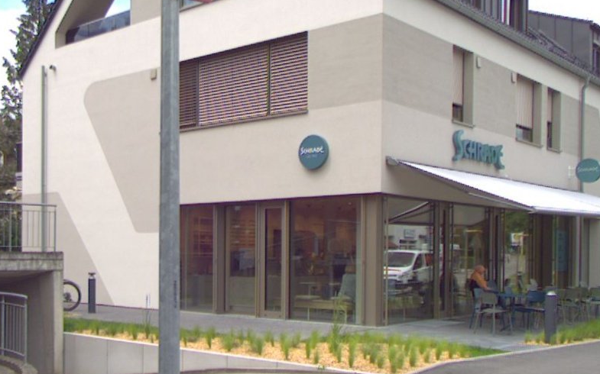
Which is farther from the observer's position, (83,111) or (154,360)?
(83,111)

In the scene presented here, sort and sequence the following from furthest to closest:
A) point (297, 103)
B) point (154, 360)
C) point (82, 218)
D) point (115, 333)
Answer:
1. point (82, 218)
2. point (297, 103)
3. point (115, 333)
4. point (154, 360)

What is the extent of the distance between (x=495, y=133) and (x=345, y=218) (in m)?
8.38

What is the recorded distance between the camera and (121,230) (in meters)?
20.3

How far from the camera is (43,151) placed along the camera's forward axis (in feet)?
73.2

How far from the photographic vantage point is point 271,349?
12.2 meters

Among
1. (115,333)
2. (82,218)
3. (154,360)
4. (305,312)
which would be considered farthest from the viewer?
(82,218)

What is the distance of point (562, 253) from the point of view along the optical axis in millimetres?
24499

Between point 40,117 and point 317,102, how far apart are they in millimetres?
10138

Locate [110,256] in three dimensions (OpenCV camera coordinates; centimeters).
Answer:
(-521, 183, 2041)

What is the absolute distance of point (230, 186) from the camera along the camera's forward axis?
18.1 meters

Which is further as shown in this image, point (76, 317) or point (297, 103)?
point (297, 103)

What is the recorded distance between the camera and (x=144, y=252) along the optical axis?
19.7m

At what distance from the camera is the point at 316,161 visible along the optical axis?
1664cm

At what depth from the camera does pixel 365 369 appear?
34.4 ft

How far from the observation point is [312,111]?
1693 cm

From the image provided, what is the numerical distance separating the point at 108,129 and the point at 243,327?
26.9 ft

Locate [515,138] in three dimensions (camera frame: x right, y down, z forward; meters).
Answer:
(5.45, -1.15, 21.47)

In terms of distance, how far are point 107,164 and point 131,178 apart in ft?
3.54

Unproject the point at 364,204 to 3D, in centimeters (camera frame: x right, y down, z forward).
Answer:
(126, 36, 1613)

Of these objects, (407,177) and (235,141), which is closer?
(407,177)

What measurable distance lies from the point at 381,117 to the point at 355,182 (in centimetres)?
135

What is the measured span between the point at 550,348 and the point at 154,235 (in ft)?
33.4
